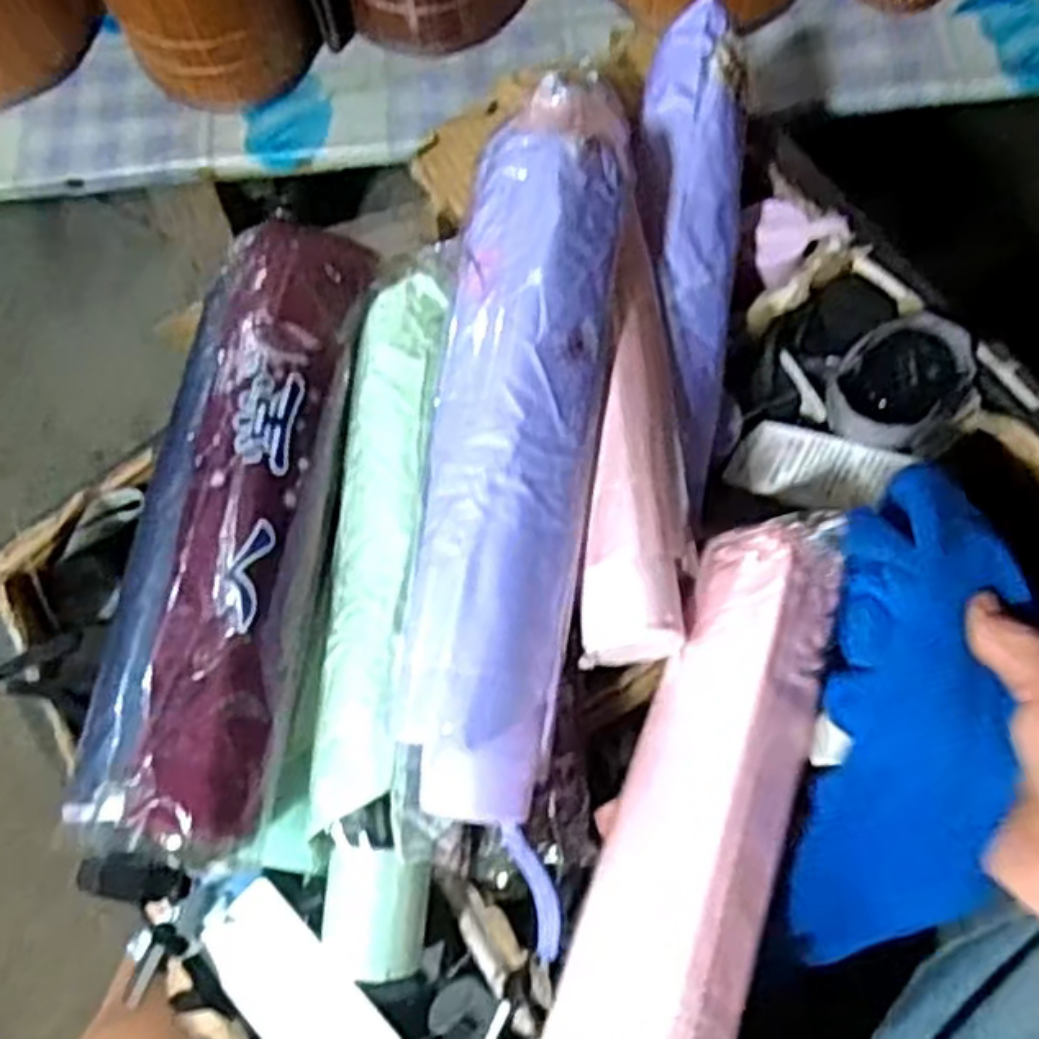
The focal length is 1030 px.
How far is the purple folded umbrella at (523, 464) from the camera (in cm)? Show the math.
Opposite edges: (610, 126), (540, 957)
Real size ≈ 32.3 cm
Size in the image = √((610 - 540)² + (957 - 126)²) = 834 px
Depth = focal length · real size / size in the image = 1030 · 32.3 / 834 = 39.9 cm
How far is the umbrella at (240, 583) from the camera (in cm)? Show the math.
Opposite edges: (316, 228), (151, 854)
Real size ≈ 25.3 cm
Size in the image = √((316 - 151)² + (854 - 228)²) = 647 px
Depth = focal length · real size / size in the image = 1030 · 25.3 / 647 = 40.3 cm
